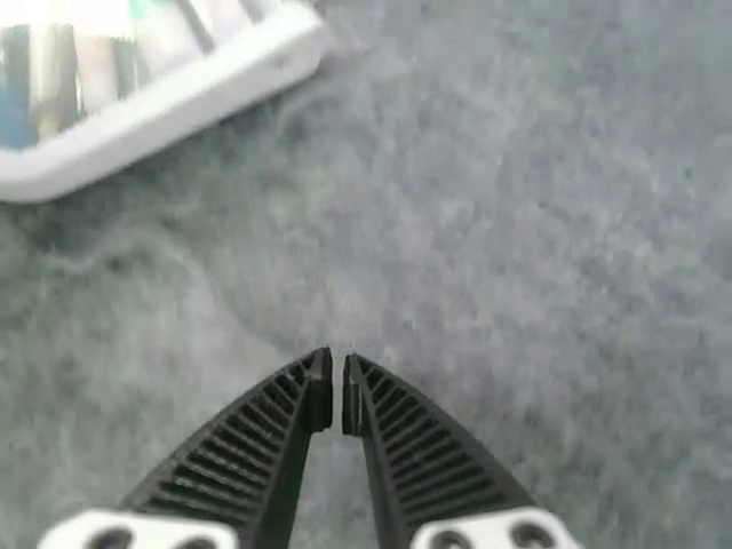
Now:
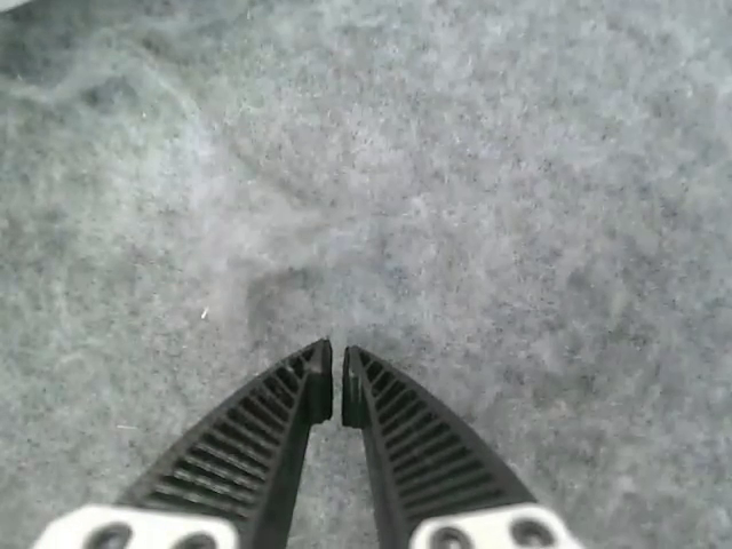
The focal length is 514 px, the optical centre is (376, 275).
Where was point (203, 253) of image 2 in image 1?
[204, 394]
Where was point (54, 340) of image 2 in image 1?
[62, 478]
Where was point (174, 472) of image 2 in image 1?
on the gripper
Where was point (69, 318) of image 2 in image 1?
[77, 457]
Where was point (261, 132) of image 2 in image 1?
[261, 287]
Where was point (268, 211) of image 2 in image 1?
[264, 355]
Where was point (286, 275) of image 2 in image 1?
hidden
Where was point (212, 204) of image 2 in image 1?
[215, 350]
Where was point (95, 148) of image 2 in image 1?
[116, 302]
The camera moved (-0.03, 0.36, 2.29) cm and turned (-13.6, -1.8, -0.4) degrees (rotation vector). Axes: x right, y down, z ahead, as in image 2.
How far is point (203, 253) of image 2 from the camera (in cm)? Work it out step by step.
Same point in image 1: (204, 394)
Lens distortion: small
Corrected for the turn = (204, 394) rotated by (13.6, 1.8, 0.4) degrees = (226, 268)
Shift in x = 226 - 203 = 23 px
Pixels from centre = 226 - 376 = -150 px
Depth = (focal length · move right - pixels from centre · move ahead) / shift = (514 · (-0.03) - (-150) · 2.29) / 23 = (-15.42 - (-343.5)) / 23 = 328.08 / 23 = 14.3 cm
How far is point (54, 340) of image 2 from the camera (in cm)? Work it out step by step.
Same point in image 1: (62, 478)
Lens distortion: small
Corrected for the turn = (62, 478) rotated by (13.6, 1.8, 0.4) degrees = (101, 343)
Shift in x = 101 - 54 = 47 px
Pixels from centre = 101 - 376 = -275 px
Depth = (focal length · move right - pixels from centre · move ahead) / shift = (514 · (-0.03) - (-275) · 2.29) / 47 = (-15.42 - (-629.75)) / 47 = 614.33 / 47 = 13.1 cm
